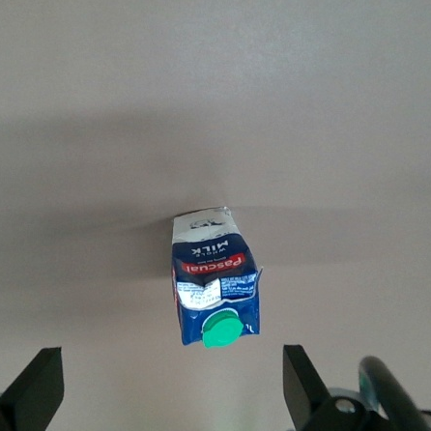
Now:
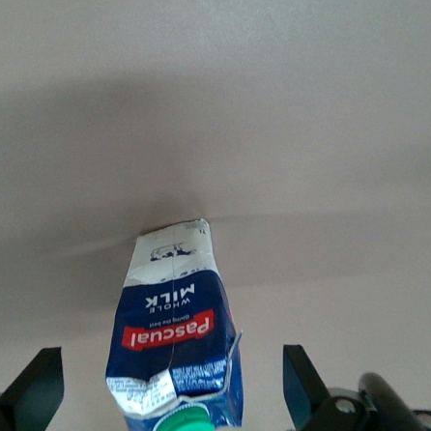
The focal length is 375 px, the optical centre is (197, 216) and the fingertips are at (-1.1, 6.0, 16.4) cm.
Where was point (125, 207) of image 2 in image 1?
[167, 193]
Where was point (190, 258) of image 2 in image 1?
[222, 227]
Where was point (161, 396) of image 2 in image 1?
[212, 297]
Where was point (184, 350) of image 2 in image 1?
[225, 273]
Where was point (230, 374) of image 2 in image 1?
[255, 291]
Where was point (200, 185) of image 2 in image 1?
[225, 181]
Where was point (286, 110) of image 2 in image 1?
[295, 127]
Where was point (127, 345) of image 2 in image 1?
[185, 270]
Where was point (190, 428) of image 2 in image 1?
[228, 322]
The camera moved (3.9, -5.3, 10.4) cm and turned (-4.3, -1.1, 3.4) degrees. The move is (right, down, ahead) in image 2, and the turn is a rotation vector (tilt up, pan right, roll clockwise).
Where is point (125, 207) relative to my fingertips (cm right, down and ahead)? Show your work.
Same point in image 1: (167, 193)
Lens distortion: small
With the camera's turn undone = (167, 193) rotated by (4.3, 1.1, -3.4) degrees = (172, 166)
Disparity in x = 172 - 125 = 47 px
Pixels from centre = 172 - 197 = -25 px
Depth = (focal length · move right - pixels from centre · move ahead) / disparity = (375 · 3.9 - (-25) · 10.4) / 47 = (1462.5 - (-260)) / 47 = 1722.5 / 47 = 36.6 cm
Right of the camera = (x - centre x) · depth / focal length = (125 - 197) · 36.6 / 375 = -7.0 cm
Down from the camera = (y - centre y) · depth / focal length = (207 - 216) · 36.6 / 375 = -0.9 cm
From the fingertips = (right, down, depth) - fingertips = (-7.0, -0.9, 36.6) - (-1.1, 6.0, 16.4) = (-5.9, -6.9, 20.2) cm
Between the fingers? no
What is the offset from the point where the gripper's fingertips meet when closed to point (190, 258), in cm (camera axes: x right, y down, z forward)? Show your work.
Same point in image 1: (222, 227)
Lens distortion: small
With the camera's turn undone = (222, 227) rotated by (4.3, 1.1, -3.4) degrees = (229, 197)
Disparity in y = 197 - 258 = -61 px
Pixels from centre = 197 - 216 = -19 px
Depth = (focal length · move down - pixels from centre · move ahead) / disparity = (375 · (-5.3) - (-19) · 10.4) / (-61) = (-1987.5 - (-197.6)) / (-61) = -1789.9 / (-61) = 29.3 cm
Right of the camera = (x - centre x) · depth / focal length = (190 - 197) · 29.3 / 375 = -0.5 cm
Down from the camera = (y - centre y) · depth / focal length = (258 - 216) · 29.3 / 375 = 3.3 cm
From the fingertips = (right, down, depth) - fingertips = (-0.5, 3.3, 29.3) - (-1.1, 6.0, 16.4) = (0.6, -2.7, 12.9) cm
Between the fingers? no
